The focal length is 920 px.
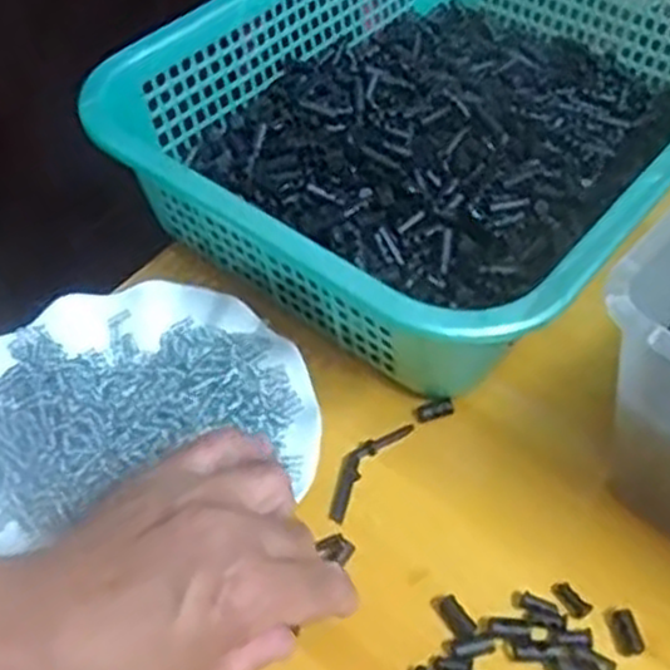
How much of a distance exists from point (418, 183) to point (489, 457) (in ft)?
0.533

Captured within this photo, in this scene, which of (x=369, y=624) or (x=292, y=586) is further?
(x=369, y=624)

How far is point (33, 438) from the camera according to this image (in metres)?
0.452

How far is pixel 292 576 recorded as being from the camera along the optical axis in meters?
0.352

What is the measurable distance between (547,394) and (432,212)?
11.9 centimetres

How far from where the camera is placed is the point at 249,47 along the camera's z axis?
594 millimetres

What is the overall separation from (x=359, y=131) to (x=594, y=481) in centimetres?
24.5

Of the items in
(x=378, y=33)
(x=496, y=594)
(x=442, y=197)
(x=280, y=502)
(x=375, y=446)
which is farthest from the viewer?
(x=378, y=33)

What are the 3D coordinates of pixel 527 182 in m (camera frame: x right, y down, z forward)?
(0.112, -0.088, 0.530)

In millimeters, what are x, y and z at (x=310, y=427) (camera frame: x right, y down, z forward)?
(-12, 46, 465)

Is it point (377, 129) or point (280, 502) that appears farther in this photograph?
point (377, 129)

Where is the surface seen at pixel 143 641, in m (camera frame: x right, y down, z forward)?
(-0.066, 0.106, 0.326)

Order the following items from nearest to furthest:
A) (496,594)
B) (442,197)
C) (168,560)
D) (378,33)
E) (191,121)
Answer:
(168,560) → (496,594) → (442,197) → (191,121) → (378,33)

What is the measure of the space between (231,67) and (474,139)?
16.5 cm

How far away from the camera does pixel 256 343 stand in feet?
1.621

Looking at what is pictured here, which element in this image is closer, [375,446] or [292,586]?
[292,586]

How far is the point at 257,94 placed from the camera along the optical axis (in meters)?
0.613

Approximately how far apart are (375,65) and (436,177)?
0.127 m

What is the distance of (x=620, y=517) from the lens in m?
0.464

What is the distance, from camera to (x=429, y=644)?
416 mm

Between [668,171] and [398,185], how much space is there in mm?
148

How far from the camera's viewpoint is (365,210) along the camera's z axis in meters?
0.523

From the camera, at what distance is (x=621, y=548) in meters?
0.453
